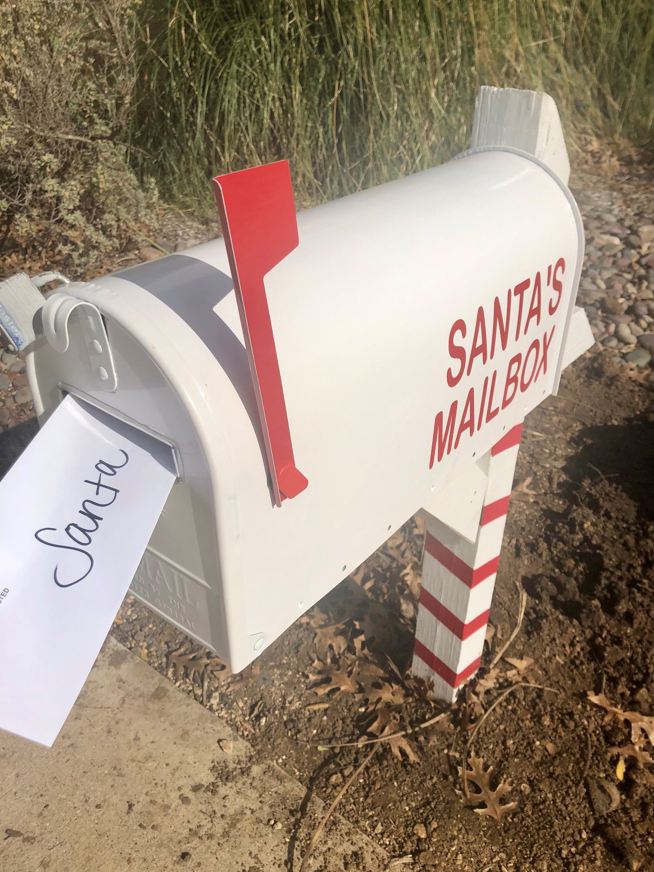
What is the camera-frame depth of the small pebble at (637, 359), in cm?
350.6
